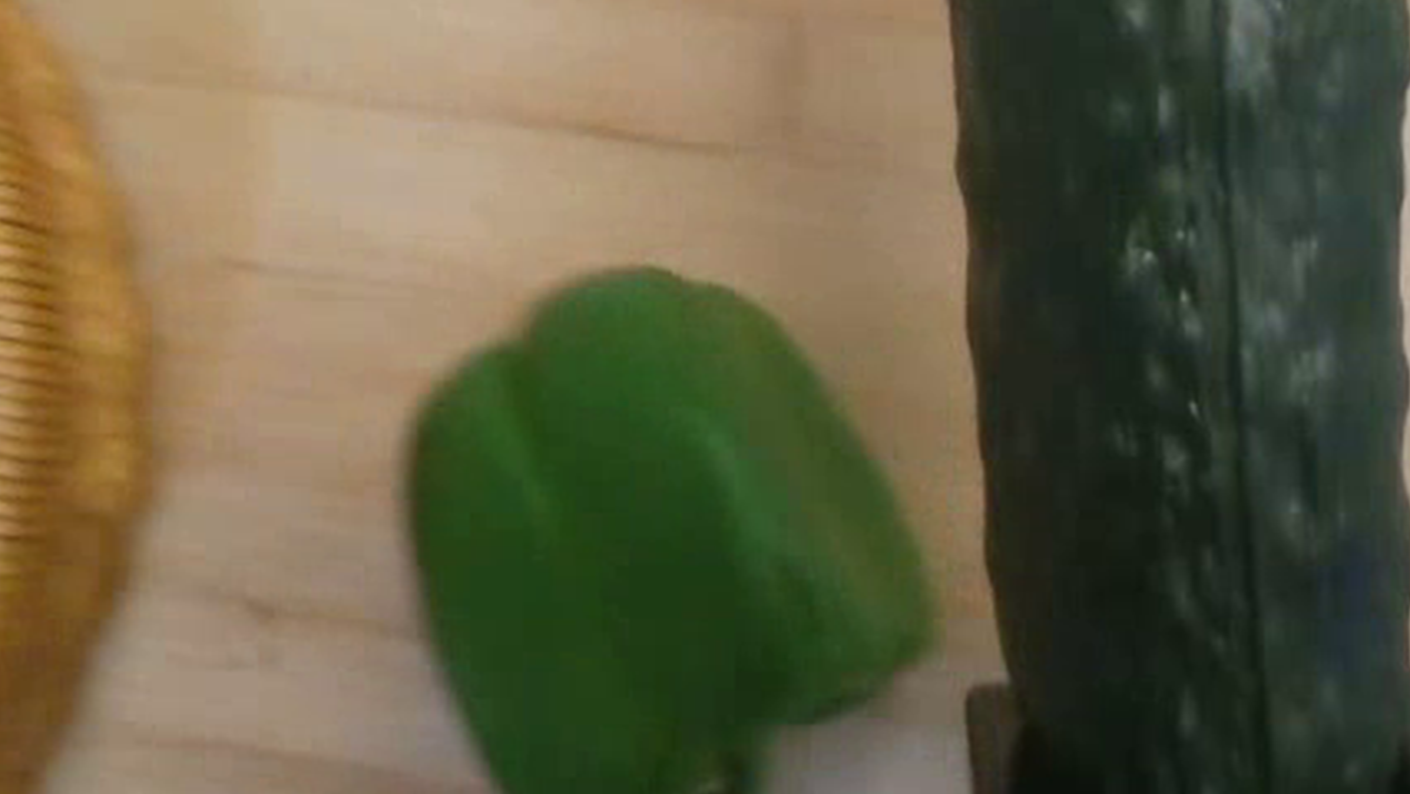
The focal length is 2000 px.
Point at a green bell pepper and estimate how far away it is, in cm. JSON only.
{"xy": [650, 597], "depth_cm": 28.8}
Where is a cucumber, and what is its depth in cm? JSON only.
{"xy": [1189, 329], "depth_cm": 14.5}
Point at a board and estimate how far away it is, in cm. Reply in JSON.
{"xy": [282, 64], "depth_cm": 36.0}
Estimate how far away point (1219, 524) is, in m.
0.15
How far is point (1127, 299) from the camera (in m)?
0.15
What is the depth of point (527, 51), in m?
0.35
